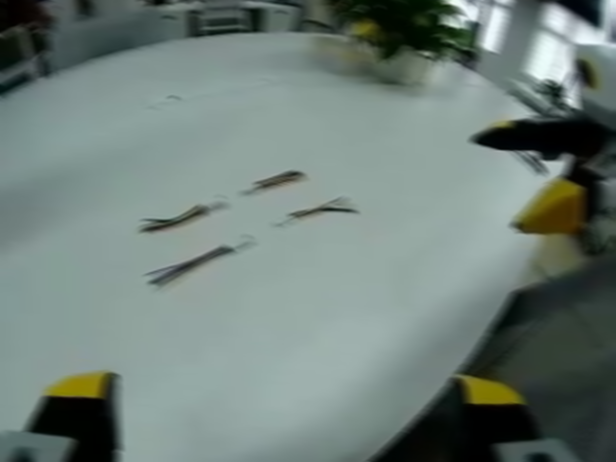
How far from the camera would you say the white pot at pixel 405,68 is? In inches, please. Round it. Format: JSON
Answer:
{"result_in": 27}
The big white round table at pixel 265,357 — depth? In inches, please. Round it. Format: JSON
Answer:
{"result_in": 8}
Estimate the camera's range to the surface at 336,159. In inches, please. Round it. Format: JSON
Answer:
{"result_in": 16}
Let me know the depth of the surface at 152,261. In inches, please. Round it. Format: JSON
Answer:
{"result_in": 10}
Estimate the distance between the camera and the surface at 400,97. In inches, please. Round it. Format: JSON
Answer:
{"result_in": 27}
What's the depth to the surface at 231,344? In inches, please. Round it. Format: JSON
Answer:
{"result_in": 8}
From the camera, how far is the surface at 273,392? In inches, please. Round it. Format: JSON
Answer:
{"result_in": 7}
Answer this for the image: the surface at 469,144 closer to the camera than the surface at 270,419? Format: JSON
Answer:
{"result": false}
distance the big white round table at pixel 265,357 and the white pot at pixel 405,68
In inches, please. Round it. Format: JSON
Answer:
{"result_in": 31}
